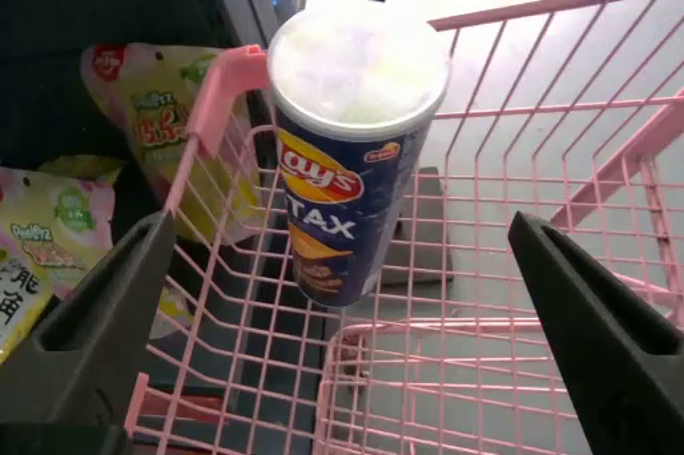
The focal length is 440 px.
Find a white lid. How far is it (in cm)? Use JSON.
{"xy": [357, 55], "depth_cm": 17.5}
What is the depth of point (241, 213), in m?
0.438
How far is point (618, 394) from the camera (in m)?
0.079
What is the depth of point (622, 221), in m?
0.904
